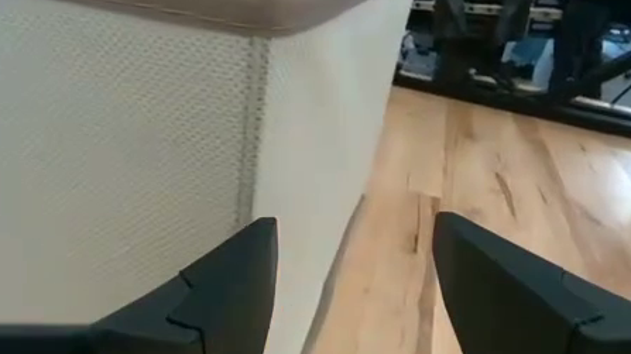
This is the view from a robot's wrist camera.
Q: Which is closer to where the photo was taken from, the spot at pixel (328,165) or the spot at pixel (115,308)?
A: the spot at pixel (115,308)
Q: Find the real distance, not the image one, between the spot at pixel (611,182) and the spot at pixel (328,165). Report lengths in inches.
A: 17.1 inches
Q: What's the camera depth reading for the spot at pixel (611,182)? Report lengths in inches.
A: 19.2 inches
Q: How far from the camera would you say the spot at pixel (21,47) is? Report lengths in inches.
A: 4.1 inches
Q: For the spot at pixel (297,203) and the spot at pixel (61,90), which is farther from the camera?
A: the spot at pixel (297,203)
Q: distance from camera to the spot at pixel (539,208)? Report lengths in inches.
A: 16.8 inches
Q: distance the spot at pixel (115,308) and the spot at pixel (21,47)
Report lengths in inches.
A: 3.0 inches
